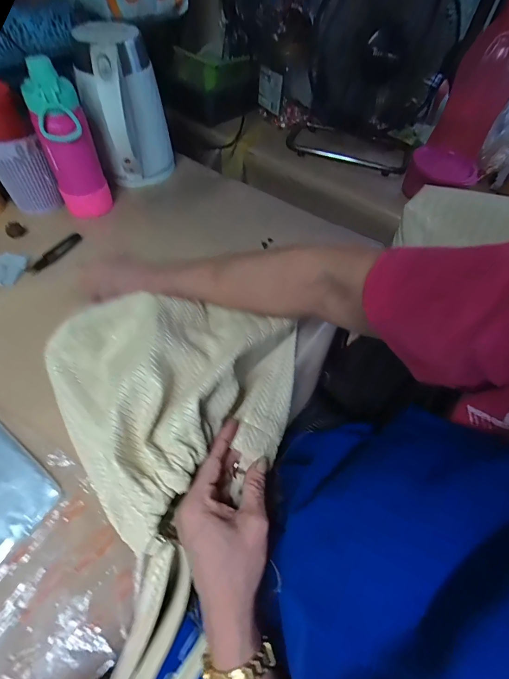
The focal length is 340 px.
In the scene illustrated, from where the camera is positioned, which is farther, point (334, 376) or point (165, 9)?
point (165, 9)

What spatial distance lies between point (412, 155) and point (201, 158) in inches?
20.34

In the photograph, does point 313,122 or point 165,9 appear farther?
point 313,122

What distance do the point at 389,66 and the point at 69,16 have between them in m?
0.579

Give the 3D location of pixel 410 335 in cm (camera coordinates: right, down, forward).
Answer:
(11.8, -0.3, 25.3)

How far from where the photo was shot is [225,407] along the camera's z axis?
316 millimetres

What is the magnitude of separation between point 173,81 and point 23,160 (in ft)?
1.522

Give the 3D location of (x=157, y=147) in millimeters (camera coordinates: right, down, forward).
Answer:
(-180, -358, 627)

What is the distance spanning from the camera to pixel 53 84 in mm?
456

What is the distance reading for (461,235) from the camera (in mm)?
530

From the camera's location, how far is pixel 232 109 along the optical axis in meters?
0.851

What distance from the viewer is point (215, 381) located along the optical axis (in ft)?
0.958

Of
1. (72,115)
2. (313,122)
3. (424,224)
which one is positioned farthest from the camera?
(313,122)

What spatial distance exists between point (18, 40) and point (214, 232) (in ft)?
1.365

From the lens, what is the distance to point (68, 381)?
1.089 ft

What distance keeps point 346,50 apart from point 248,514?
32.10 inches

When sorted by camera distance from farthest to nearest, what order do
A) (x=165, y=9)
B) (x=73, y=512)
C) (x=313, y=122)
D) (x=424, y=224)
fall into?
1. (x=313, y=122)
2. (x=165, y=9)
3. (x=424, y=224)
4. (x=73, y=512)

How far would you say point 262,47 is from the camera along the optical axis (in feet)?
2.552

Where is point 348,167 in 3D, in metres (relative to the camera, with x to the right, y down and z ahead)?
(0.219, -0.398, 0.780)

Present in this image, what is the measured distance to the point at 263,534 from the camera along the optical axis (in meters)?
0.264

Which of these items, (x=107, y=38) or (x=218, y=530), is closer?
(x=218, y=530)

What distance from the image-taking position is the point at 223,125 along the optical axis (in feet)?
2.835

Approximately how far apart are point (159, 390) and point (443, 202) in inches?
20.56
